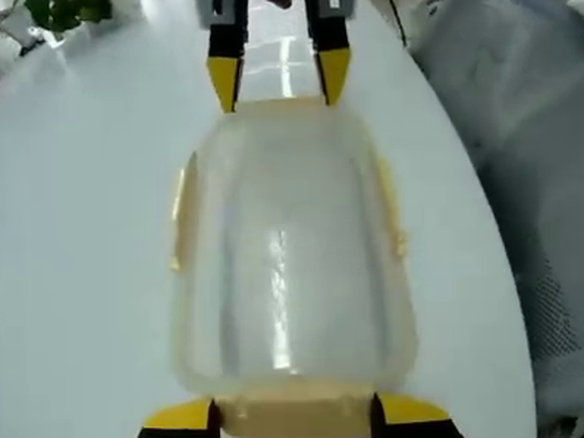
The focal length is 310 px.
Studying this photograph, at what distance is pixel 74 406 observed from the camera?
0.562ft

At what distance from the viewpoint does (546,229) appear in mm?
199

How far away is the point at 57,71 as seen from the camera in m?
0.487

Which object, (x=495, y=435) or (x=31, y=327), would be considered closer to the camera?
(x=495, y=435)

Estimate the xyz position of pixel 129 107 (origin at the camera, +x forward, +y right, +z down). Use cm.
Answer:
(34.2, -20.4, -14.7)

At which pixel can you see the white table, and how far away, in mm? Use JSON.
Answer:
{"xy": [35, 296], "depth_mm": 222}

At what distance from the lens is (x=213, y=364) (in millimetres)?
168

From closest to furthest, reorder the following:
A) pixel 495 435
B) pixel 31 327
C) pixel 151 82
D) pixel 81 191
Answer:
pixel 495 435, pixel 31 327, pixel 81 191, pixel 151 82

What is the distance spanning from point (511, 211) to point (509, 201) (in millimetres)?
10

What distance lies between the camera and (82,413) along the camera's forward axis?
0.169 meters

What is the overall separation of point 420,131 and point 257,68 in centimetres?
20.5

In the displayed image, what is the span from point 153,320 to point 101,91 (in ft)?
1.219

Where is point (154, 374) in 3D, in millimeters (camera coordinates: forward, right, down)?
(186, -98, 108)

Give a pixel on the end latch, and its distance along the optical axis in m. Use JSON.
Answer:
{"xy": [294, 416], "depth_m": 0.100}

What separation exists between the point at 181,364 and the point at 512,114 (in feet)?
1.206

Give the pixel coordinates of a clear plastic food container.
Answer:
(291, 252)

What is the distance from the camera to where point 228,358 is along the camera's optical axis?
0.168m

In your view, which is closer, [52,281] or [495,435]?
[495,435]

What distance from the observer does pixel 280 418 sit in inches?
3.93

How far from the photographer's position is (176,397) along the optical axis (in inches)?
6.96
